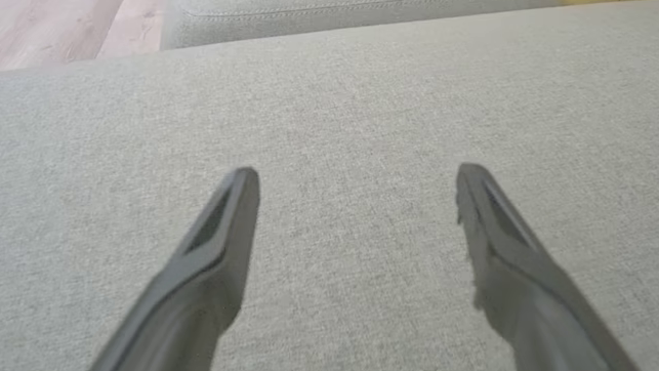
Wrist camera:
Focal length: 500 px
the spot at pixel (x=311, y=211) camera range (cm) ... 25.5
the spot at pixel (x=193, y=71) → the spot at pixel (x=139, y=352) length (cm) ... 35.8
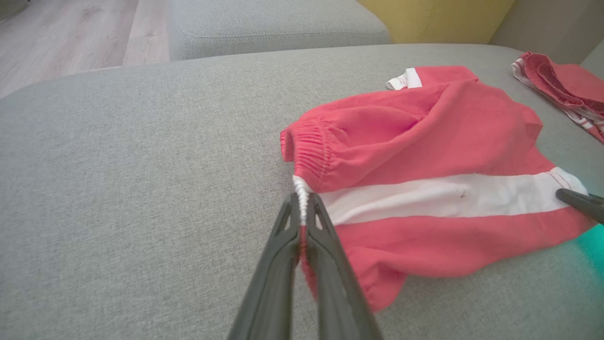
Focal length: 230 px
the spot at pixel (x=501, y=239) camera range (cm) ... 16.2
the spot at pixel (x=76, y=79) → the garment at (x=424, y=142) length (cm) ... 40.1
